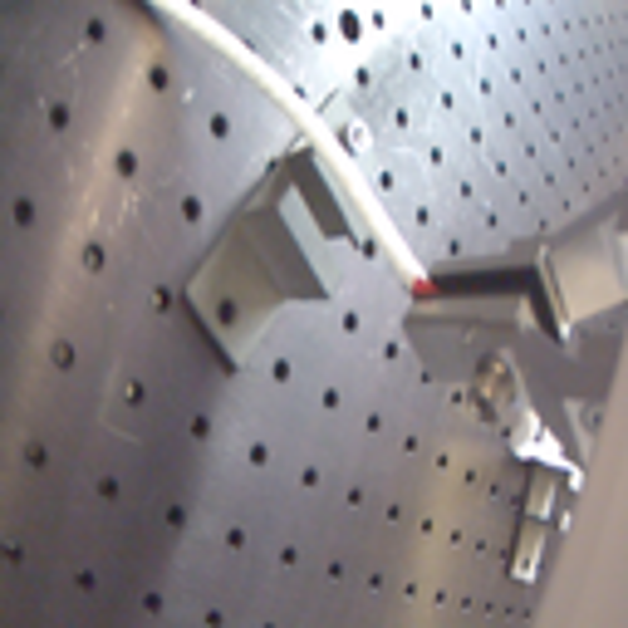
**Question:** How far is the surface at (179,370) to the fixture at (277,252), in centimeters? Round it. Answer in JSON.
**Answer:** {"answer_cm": 4}

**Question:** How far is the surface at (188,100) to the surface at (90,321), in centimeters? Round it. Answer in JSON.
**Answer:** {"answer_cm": 6}

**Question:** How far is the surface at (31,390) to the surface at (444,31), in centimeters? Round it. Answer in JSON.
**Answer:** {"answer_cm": 22}

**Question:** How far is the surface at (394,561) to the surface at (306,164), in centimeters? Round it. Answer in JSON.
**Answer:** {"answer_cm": 14}

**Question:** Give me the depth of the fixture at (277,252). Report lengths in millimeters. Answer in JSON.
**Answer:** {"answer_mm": 168}

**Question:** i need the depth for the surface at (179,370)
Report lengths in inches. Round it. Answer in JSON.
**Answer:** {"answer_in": 6}

